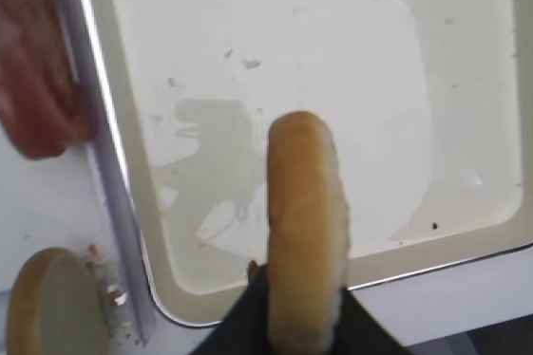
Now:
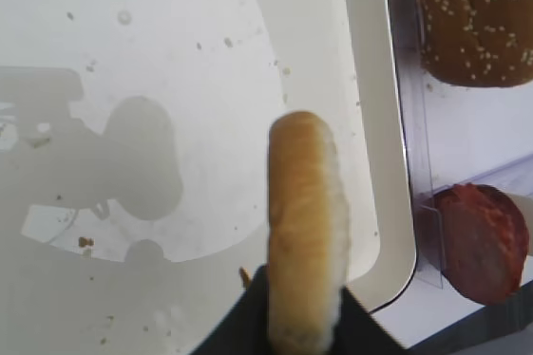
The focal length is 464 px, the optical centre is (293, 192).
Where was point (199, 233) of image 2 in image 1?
[356, 153]
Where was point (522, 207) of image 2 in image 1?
out of view
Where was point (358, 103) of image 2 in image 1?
[514, 56]
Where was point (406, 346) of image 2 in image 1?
out of view
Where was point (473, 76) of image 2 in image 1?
out of view
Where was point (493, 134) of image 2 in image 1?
out of view
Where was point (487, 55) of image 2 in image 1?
out of view
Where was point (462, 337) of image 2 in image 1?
out of view
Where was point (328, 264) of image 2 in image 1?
moved
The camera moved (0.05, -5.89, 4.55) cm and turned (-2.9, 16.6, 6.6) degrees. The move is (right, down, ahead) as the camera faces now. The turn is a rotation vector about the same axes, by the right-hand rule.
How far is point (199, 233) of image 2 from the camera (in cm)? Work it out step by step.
Match in image 1: (356, 153)
Lens distortion: small
With the camera's turn undone = (356, 153) rotated by (2.9, -16.6, -6.6) degrees = (214, 130)
Parallax in y = 130 - 233 = -103 px
Pixels from centre = 130 - 192 = -62 px
Depth = (focal length × move down - pixels from centre × move ahead) / parallax = (464 × (-5.89) - (-62) × 4.55) / (-103) = (-2732.96 - (-282.1)) / (-103) = -2450.86 / (-103) = 23.8 cm
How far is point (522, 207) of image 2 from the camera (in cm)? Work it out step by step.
Match in image 1: out of view, so can't triangulate
Estimated depth ≈ 27.6 cm
